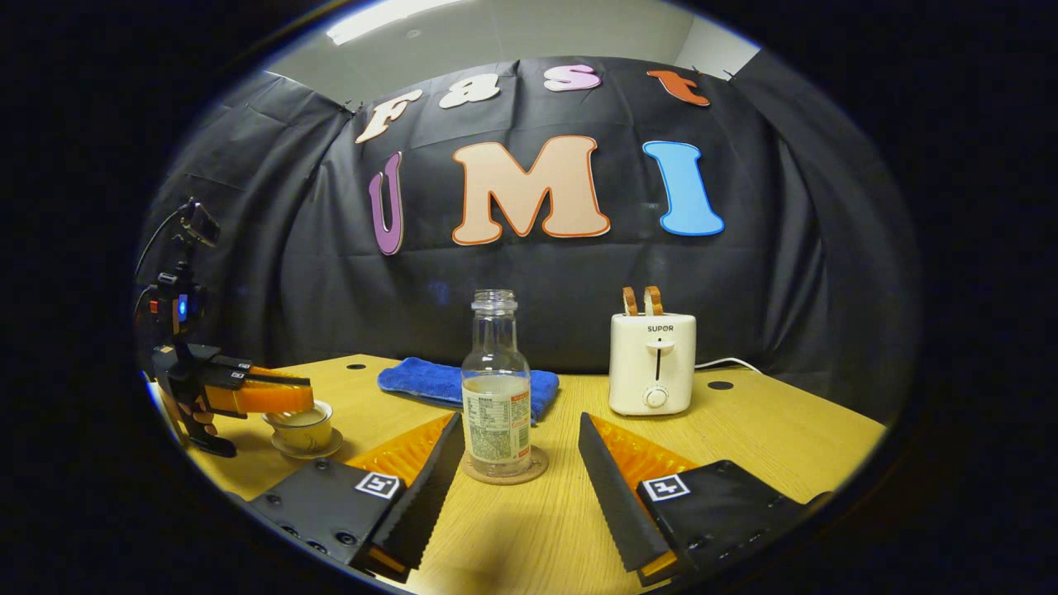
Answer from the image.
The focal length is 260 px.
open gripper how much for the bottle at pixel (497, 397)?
Roughly 5.7 centimetres.
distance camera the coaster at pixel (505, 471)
Roughly 21.0 centimetres.
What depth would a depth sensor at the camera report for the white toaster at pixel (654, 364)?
Roughly 32.7 centimetres.
